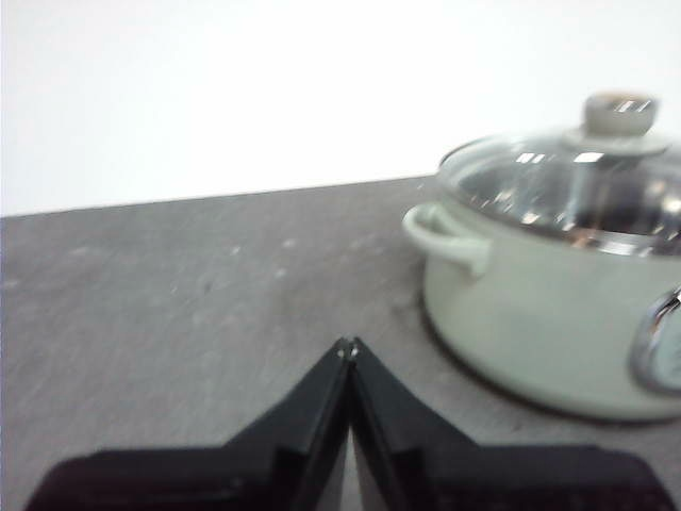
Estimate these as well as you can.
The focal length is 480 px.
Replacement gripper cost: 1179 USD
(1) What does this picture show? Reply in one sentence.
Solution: A gripper's view of a pale green pot with a transparent lid on a dark grey surface.
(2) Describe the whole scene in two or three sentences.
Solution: A pale green pot with a clear lid sits on the right side of a dark grey, speckled surface. The dark fingers of a gripper reach in from the bottom edge, and the background is plain bright white. The rest of the surface is mostly bare.
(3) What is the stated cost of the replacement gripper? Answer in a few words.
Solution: 1179 USD
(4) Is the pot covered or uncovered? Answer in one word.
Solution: Covered
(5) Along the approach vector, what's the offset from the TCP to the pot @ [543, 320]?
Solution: The approach depth from the fingertips to the pot @ [543, 320] is about 0.152 m.
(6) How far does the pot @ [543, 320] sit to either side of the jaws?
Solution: The lateral move that lines the hand up with the pot @ [543, 320] is 0.120 m to the right.
